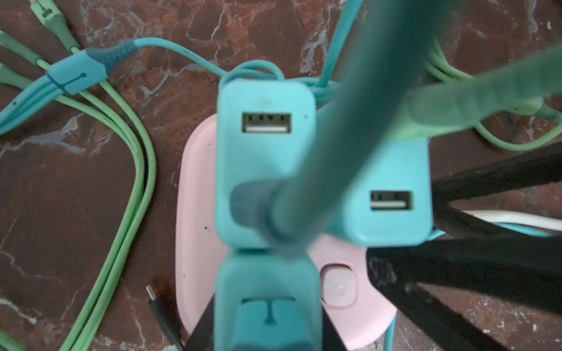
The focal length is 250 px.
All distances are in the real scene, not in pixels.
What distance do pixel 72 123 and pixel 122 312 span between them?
96 mm

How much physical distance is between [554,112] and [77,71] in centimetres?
26.1

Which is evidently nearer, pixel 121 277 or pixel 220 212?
pixel 220 212

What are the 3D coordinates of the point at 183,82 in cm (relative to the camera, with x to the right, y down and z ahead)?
(-5.5, -4.9, 13.4)

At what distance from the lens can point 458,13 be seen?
0.534ft

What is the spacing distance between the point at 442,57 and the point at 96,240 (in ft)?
0.709

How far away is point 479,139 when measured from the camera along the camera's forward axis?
0.159 metres

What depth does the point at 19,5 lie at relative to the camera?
12.3 cm

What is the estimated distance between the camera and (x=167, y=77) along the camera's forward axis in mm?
133

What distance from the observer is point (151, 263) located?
0.127 meters

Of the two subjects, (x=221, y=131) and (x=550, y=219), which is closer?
(x=221, y=131)

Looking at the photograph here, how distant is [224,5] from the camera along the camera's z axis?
5.52 inches

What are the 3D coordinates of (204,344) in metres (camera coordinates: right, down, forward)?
(-0.021, 0.043, 0.068)

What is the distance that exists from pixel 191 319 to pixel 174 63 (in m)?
0.121

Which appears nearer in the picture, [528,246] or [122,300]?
[528,246]

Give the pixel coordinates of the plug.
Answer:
(267, 280)

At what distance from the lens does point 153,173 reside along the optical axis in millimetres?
126

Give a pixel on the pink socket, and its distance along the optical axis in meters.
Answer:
(193,211), 0.103 meters

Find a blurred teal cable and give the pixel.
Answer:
(354, 115)

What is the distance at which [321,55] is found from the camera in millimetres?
147
